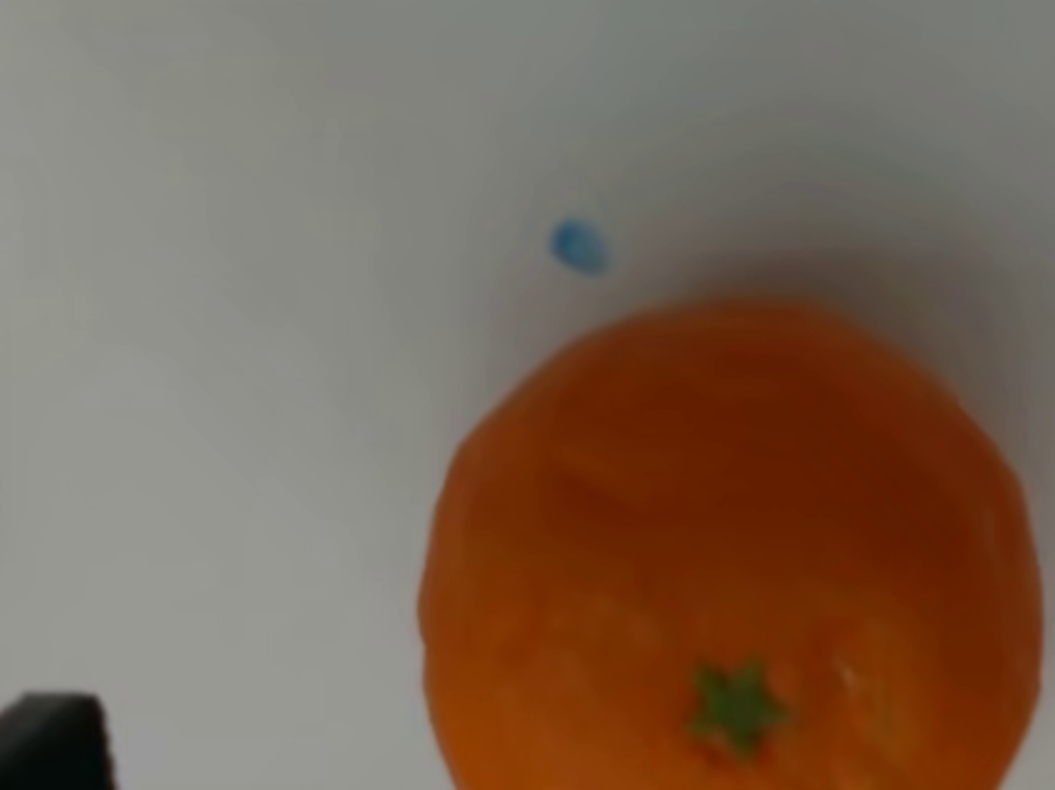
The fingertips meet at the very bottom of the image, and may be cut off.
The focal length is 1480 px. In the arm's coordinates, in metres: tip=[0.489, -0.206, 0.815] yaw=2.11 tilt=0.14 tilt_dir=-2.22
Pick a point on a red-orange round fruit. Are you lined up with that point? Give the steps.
Red-orange round fruit: pixel (732, 601)
Where the gripper would land: (705, 587)
Offset right in the picture: about 0.003 m
Offset up in the picture: about -0.002 m
Picture right, in the arm's axes = (cos(yaw), sin(yaw)) = (cos(2.11), sin(2.11)) = (-0.513, 0.858)
Picture up, in the arm's axes = (-sin(yaw), cos(yaw)) = (-0.858, -0.513)
Move = offset right * picture right + offset up * picture up = 0.003 * (-0.513, 0.858) + (-0.002) * (-0.858, -0.513) = (0.000, 0.004) m
Target = tip + move = (0.489, -0.206) + (0.000, 0.004) = (0.489, -0.202) m
Distance to move = sqrt(0.000^2 + 0.004^2) = 0.004 m
Lined up (within 0.02 m)? 0.004 < 0.02, so yes
